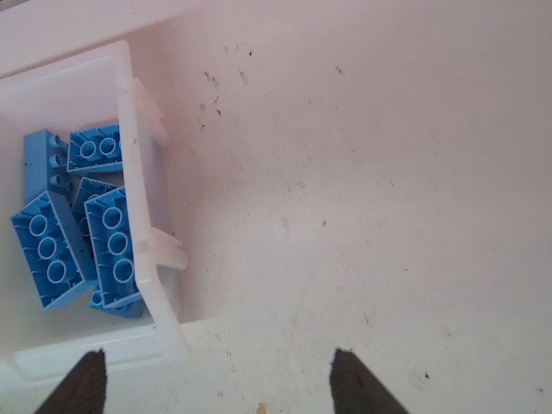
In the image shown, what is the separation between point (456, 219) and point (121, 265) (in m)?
0.212

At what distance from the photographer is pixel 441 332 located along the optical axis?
0.775 ft

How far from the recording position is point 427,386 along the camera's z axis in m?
0.231

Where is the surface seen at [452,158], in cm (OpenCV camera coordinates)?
(11.5, -3.2, 25.8)

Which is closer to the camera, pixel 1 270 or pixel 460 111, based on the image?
pixel 1 270

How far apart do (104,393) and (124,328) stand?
0.393 ft

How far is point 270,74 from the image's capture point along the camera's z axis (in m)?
0.278

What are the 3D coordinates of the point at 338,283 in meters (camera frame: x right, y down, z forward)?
(0.037, 0.045, 0.243)

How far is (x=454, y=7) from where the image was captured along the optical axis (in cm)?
28.2

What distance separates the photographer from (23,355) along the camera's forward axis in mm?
197

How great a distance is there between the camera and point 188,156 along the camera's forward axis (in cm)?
26.7

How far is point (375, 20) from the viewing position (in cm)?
28.4

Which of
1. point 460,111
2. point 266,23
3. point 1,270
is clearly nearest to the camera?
point 1,270

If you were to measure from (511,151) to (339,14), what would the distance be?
15.3 centimetres

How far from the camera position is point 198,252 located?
0.251 metres

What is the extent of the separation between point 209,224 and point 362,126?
0.130 meters

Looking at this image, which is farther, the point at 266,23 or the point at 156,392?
the point at 266,23

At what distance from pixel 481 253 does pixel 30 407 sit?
0.315 metres

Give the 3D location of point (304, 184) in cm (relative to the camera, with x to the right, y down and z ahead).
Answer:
(1.8, -1.6, 25.8)

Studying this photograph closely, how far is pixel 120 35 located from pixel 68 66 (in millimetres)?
120

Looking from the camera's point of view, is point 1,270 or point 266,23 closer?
point 1,270

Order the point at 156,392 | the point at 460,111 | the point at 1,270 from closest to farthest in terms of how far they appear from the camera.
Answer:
the point at 1,270, the point at 156,392, the point at 460,111

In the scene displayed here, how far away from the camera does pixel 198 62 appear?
0.935ft
